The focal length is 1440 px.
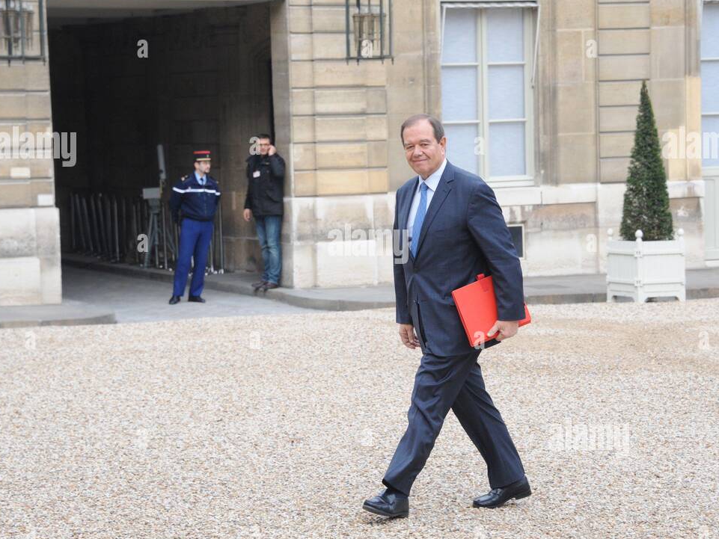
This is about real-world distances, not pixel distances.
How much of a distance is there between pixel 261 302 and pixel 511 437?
8.94 meters

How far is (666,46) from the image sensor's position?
707 inches

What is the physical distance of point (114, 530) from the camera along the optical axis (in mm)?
6452

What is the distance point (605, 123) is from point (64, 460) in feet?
37.0

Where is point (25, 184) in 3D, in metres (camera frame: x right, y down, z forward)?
(-3.57, -0.91, 15.40)

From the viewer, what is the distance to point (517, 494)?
22.2ft

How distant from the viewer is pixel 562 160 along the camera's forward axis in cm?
1771

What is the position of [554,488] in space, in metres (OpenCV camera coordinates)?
(0.97, 1.09, 7.12)

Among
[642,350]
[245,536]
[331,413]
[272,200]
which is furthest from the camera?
[272,200]

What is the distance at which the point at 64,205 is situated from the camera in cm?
2358

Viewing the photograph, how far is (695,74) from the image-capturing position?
1815 cm

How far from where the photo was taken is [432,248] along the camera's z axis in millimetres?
6561

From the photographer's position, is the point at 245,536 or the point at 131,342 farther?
the point at 131,342

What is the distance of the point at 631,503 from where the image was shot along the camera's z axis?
6.78 m

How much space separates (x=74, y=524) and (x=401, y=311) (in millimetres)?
1809

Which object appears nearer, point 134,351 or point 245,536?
point 245,536

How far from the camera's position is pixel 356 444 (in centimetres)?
821

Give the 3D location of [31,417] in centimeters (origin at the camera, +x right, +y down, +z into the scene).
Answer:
(-210, 95, 918)

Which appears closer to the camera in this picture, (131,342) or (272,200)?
(131,342)

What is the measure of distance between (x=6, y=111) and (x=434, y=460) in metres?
9.02

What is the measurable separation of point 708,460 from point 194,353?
5219mm

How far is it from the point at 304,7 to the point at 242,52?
2.35m

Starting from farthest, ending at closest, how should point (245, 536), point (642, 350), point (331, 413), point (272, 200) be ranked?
point (272, 200)
point (642, 350)
point (331, 413)
point (245, 536)
